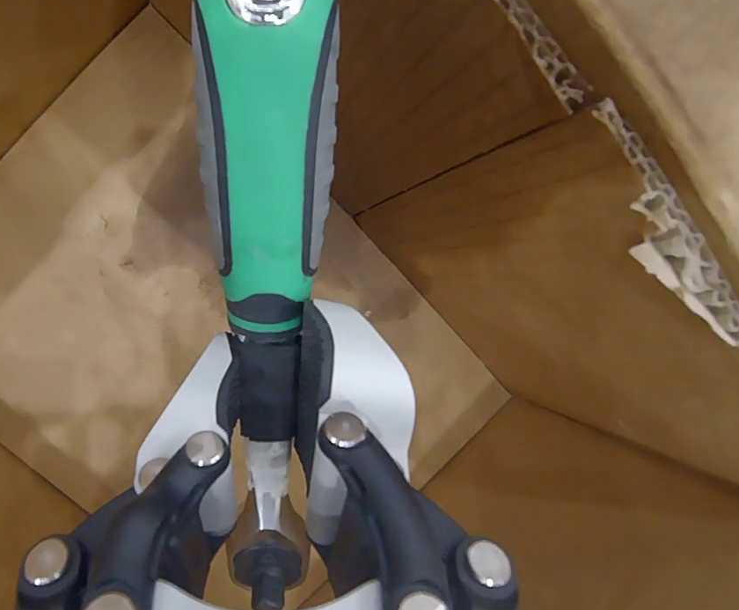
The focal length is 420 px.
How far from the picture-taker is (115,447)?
208mm

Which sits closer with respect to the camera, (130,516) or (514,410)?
(130,516)

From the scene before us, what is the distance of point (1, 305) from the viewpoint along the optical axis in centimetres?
18.3

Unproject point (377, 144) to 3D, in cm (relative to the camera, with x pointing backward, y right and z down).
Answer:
(-15.5, 0.2, -5.7)

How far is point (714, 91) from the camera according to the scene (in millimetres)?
88

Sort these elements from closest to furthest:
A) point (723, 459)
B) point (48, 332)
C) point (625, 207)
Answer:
point (625, 207)
point (723, 459)
point (48, 332)

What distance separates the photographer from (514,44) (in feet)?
0.288

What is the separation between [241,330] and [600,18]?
0.316 feet

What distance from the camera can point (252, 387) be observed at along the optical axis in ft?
0.351

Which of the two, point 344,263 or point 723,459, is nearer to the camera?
point 723,459

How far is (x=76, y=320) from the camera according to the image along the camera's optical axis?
196mm

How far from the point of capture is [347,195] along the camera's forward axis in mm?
214

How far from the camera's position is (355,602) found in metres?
0.062

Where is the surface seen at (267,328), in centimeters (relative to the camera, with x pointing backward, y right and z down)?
(-10.1, -2.5, 0.6)

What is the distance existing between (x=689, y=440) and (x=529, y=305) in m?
0.067

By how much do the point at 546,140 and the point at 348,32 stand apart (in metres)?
0.061

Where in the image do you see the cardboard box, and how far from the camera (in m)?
[27, 267], 0.186 m
